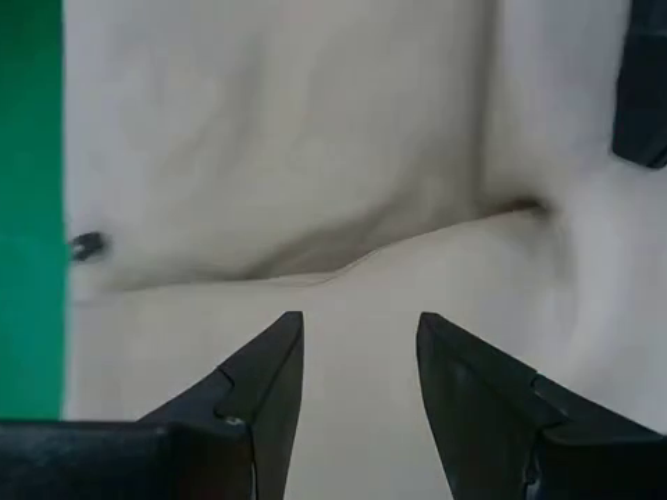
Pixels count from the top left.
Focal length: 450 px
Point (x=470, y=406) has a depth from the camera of 7.5 centimeters.
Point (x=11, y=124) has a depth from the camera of 23.5 centimeters.
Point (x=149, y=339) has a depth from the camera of 20.4 centimeters.
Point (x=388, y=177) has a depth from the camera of 21.7 centimeters.
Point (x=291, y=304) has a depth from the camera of 20.9 centimeters.
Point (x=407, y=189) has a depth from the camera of 22.1 centimeters.
